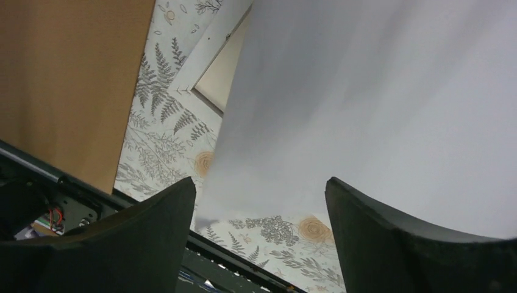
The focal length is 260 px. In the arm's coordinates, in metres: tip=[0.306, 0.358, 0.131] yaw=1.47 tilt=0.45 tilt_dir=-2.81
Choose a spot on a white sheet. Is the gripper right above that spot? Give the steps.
White sheet: at (372, 102)
Going straight down, the gripper lands at: (286, 112)
Error right in the picture ≈ 0.077 m
Error up in the picture ≈ 0.014 m
Picture right, in the arm's axes = (cos(yaw), sin(yaw)) = (cos(1.47), sin(1.47)) = (0.101, 0.995)
Picture up, in the arm's axes = (-sin(yaw), cos(yaw)) = (-0.995, 0.101)
Move = error right × picture right + error up × picture up = 0.077 × (0.101, 0.995) + 0.014 × (-0.995, 0.101) = (-0.006, 0.078) m
Target = tip + move = (0.306, 0.358) + (-0.006, 0.078) = (0.300, 0.436) m
Distance to move = √((-0.006)² + 0.078²) = 0.078 m
Lined up (within 0.02 m)? 0.078 ≥ 0.02, so no
